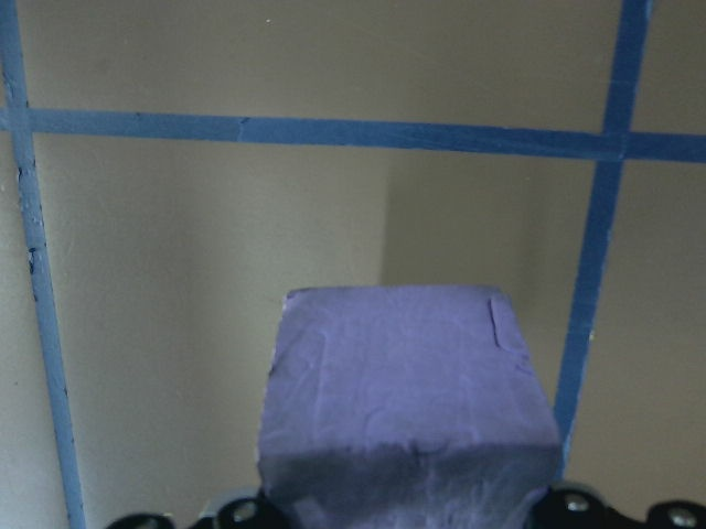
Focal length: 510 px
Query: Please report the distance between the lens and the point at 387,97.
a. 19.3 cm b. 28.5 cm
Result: a.
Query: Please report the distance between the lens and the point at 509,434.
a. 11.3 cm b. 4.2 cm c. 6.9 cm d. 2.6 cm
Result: a.
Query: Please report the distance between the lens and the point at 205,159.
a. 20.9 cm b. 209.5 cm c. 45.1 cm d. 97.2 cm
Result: a.
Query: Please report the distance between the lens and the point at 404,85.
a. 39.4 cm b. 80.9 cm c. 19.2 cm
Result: c.
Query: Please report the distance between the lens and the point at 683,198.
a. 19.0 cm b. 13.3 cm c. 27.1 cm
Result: a.
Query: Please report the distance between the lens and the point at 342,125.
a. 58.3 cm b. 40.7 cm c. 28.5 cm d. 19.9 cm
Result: d.
